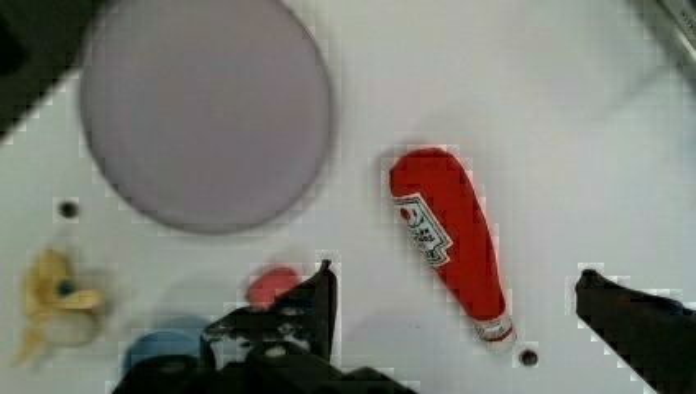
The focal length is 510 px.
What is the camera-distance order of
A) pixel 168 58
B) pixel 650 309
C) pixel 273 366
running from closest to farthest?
pixel 273 366, pixel 650 309, pixel 168 58

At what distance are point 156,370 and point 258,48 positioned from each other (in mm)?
375

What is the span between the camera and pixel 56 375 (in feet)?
1.478

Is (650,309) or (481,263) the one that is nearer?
(650,309)

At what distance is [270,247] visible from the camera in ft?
1.546

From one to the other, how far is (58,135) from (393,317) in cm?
34.7

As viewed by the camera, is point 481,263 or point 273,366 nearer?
point 273,366

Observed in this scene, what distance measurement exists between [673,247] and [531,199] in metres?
0.144

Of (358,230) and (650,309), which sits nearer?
(650,309)

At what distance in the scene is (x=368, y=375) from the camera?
87 mm

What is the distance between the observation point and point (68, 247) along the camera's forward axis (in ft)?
1.506

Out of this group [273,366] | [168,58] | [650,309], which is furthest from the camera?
[168,58]

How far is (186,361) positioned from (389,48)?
0.417m

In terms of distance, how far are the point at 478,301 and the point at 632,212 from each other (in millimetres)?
181

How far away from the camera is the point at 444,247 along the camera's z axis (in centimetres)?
43.7

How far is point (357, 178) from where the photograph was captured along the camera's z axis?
473mm

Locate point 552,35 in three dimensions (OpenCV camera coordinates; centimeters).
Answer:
(18.6, -14.8, 48.0)

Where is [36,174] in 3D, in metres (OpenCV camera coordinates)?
(-0.288, -0.015, 0.459)

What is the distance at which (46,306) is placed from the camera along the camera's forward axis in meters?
0.444

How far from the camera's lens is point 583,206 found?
48.5 centimetres

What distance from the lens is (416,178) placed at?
43.9 centimetres

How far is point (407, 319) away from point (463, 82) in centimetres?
22.8

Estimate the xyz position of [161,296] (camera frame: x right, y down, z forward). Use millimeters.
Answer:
(-178, 96, 465)
